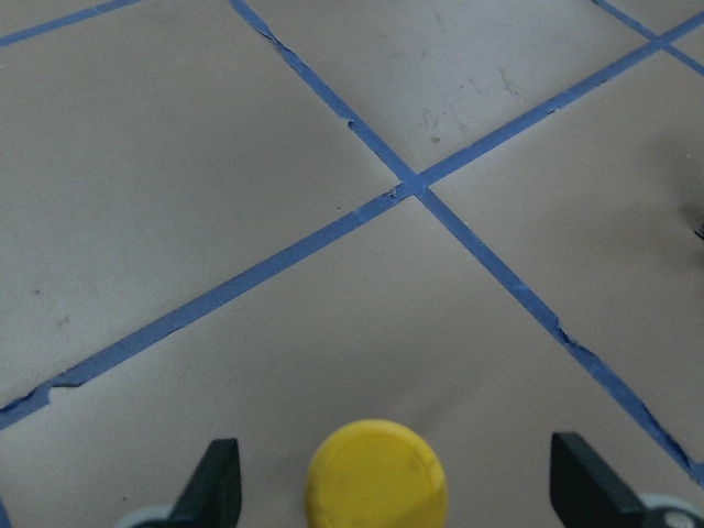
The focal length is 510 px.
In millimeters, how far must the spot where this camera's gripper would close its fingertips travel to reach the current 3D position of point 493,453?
75

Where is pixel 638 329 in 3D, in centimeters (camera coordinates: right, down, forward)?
(13.8, 3.2, 24.9)

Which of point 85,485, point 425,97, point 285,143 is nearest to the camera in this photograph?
point 85,485

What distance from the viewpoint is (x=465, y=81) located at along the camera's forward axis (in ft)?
1.09

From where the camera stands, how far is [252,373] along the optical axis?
8.92 inches

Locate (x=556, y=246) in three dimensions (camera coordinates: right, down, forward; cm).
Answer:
(10.7, -0.9, 27.1)

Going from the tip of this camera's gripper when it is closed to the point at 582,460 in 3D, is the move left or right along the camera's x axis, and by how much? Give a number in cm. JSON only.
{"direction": "right", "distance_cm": 4.5}

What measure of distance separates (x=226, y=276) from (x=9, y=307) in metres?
0.10

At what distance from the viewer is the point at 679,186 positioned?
298 millimetres

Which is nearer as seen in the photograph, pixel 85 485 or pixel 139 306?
pixel 85 485

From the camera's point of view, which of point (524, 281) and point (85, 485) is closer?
point (85, 485)

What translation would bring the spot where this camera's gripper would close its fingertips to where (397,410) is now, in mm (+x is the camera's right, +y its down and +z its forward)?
(7, 6, 62)

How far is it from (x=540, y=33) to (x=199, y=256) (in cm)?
28.7

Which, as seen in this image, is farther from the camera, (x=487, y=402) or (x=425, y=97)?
(x=425, y=97)

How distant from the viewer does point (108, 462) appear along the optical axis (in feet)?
0.67

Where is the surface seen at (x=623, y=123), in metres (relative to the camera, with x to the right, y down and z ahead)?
(0.170, -0.089, 0.322)

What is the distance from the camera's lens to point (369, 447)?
0.453ft

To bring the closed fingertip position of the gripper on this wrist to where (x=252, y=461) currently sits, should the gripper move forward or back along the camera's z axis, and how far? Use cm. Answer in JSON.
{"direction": "forward", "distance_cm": 4.8}

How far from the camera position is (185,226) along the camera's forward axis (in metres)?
0.26

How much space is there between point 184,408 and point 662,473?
20.4 centimetres

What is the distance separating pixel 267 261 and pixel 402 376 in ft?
0.29

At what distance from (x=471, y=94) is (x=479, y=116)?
0.065 feet

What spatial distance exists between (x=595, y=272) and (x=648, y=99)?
15.1 centimetres

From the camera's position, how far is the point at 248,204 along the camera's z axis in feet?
0.90

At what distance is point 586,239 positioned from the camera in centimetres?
27.5

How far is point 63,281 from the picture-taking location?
9.61 inches

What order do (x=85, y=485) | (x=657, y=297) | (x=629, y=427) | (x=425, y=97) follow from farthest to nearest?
(x=425, y=97), (x=657, y=297), (x=629, y=427), (x=85, y=485)
